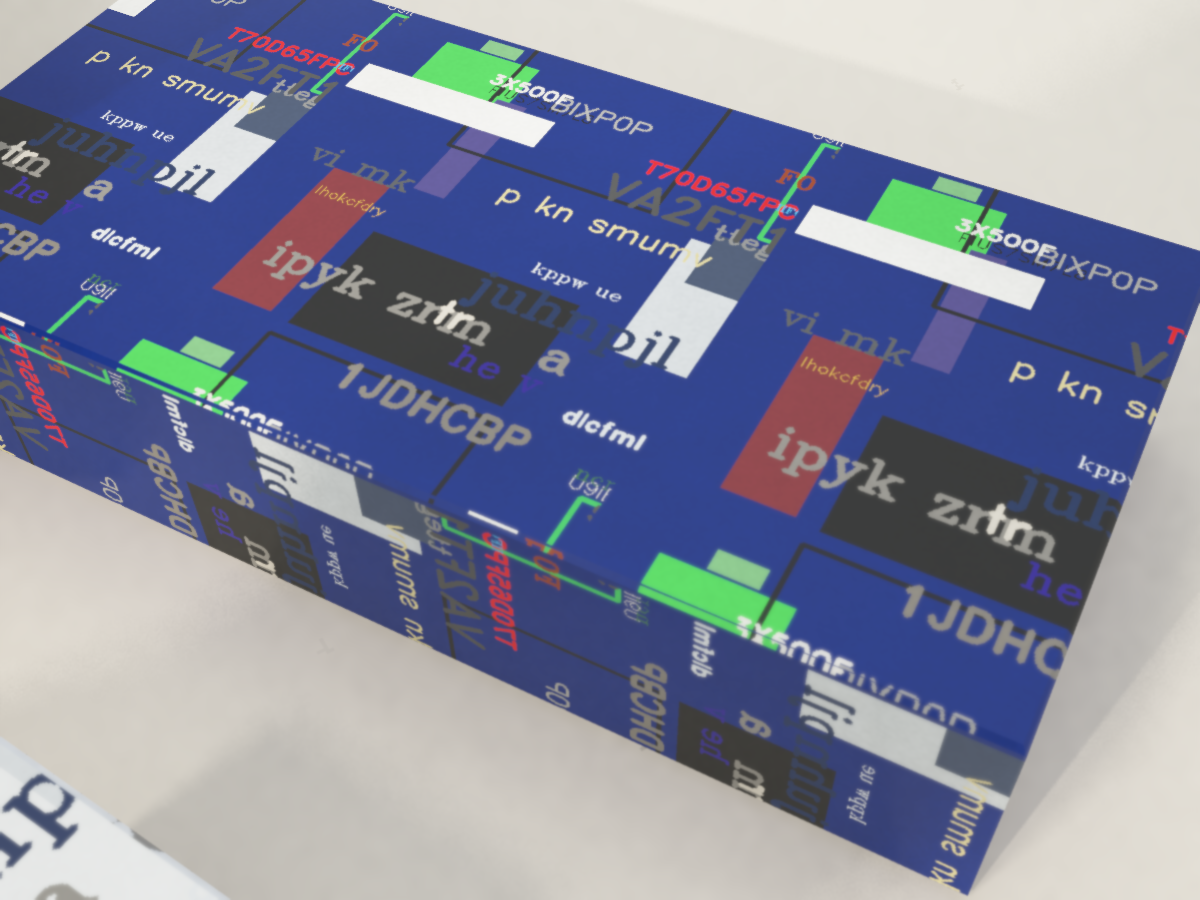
Looking through the camera, the spot at (53, 178) is about 0.226 meters away.
The distance between the lens and the spot at (495, 410) is 0.193 meters.
The image puts the spot at (657, 792) at a depth of 0.198 meters.
The spot at (1162, 815) lies at roughly 0.195 meters from the camera.
Along the camera's viewing axis, the spot at (94, 414) is 0.213 meters out.
